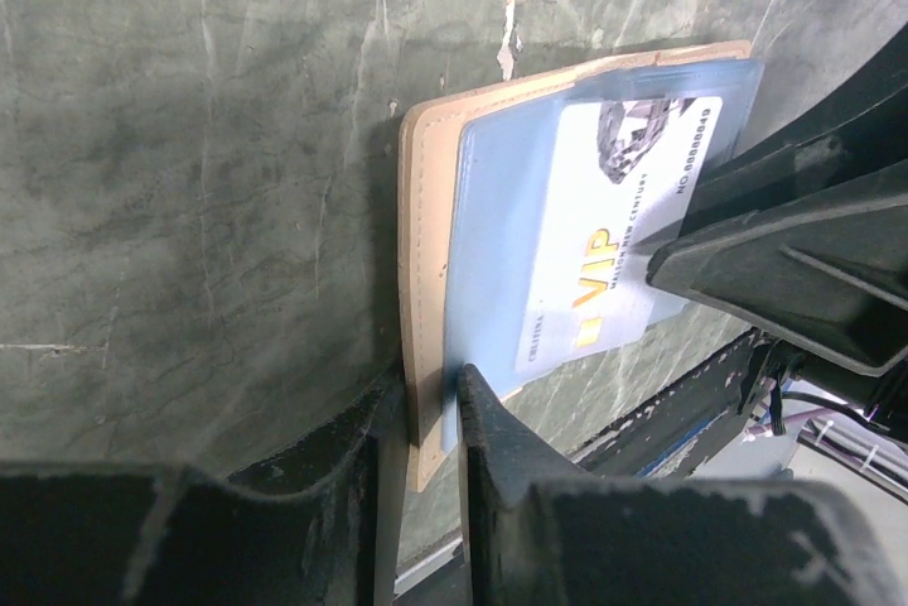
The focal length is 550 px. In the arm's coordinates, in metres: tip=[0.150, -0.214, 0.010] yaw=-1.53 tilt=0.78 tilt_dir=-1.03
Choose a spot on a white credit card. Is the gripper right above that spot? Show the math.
White credit card: pixel (609, 241)
Spot straight below the gripper: (432, 370)
Error right in the image: about 0.058 m
Error up in the image: about 0.026 m
Image right, in the arm's axes = (cos(yaw), sin(yaw)) = (cos(-1.53), sin(-1.53)) = (0.041, -0.999)
Image up, in the arm's axes = (-sin(yaw), cos(yaw)) = (0.999, 0.041)
Move = error right * image right + error up * image up = 0.058 * (0.041, -0.999) + 0.026 * (0.999, 0.041) = (0.028, -0.057) m
New position = tip + move = (0.150, -0.214) + (0.028, -0.057) = (0.178, -0.271) m
Length of the move = sqrt(0.028^2 + (-0.057)^2) = 0.064 m
Lined up (within 0.02 m)? 0.064 >= 0.02, so no
